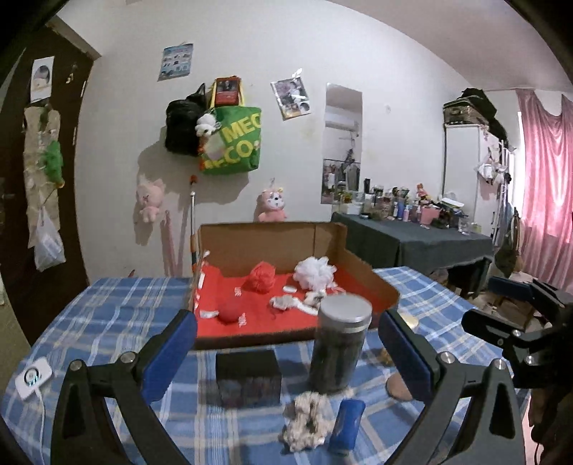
The camera's distance to the point at <417, 175> comes out to 159 cm.
In this image, the depth of the point at <374, 168> is roughly 147 cm.
The point at <459, 220> has a depth from the camera of 128 cm.
Looking at the point at <311, 343> and the point at <397, 252>, what sits nearer the lens is the point at <311, 343>.
The z-distance from the camera to the point at <194, 79> is 97 cm.
The point at <433, 305> has a depth from the camera of 43 cm.
The point at <311, 343> and the point at <397, 252> are 73 cm apart.
